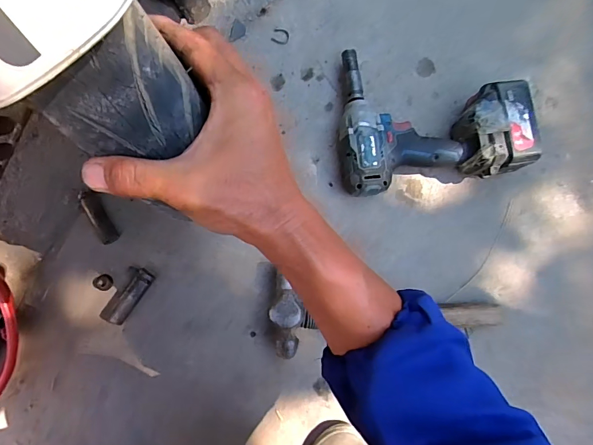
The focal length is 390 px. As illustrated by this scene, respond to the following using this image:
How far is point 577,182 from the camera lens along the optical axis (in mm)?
585

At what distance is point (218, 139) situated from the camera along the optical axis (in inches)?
8.67

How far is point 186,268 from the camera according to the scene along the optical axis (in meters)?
0.537

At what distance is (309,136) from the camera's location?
1.889 ft

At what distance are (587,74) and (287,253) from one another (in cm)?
59.0

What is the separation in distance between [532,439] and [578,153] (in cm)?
45.7

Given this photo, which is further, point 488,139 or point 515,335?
point 515,335

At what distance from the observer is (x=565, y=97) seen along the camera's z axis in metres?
0.596

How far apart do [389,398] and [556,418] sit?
0.496 metres

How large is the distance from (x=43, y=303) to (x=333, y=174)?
1.443ft

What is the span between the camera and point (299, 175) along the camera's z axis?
0.564 metres

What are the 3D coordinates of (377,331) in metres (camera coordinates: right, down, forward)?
(0.052, 0.071, 0.262)

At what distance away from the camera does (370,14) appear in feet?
1.987

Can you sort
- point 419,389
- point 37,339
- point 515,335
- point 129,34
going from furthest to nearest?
point 515,335
point 37,339
point 419,389
point 129,34

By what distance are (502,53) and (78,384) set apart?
29.63 inches

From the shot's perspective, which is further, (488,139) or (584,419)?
(584,419)

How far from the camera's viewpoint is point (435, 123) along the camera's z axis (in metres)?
0.584

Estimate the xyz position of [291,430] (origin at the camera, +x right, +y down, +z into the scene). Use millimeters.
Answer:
(-8, 275, 520)

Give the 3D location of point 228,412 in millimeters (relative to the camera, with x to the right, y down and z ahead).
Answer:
(-91, 252, 515)

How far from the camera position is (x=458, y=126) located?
548 millimetres

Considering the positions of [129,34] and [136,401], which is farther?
[136,401]

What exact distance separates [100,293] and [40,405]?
0.164 meters

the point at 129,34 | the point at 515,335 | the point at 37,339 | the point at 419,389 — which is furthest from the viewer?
the point at 515,335
